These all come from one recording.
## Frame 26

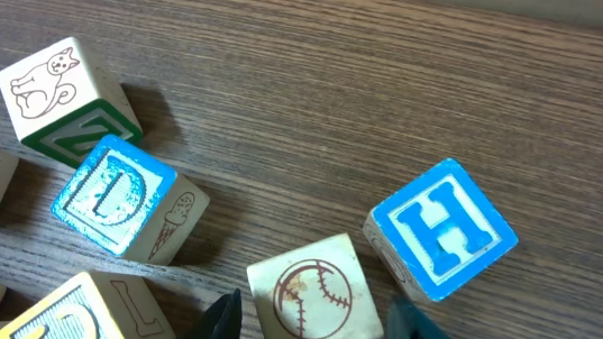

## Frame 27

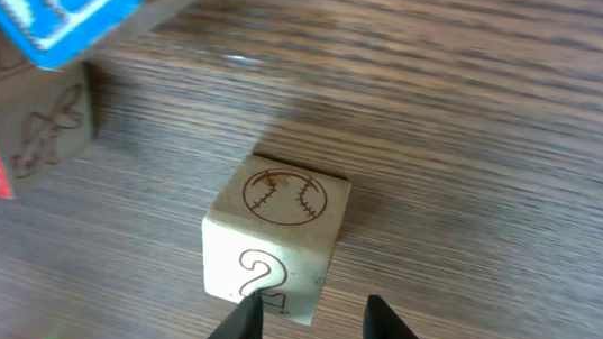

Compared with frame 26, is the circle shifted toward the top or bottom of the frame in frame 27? Top.
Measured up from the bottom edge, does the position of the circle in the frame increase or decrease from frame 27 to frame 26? Decrease.
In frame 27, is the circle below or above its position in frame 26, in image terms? Above.
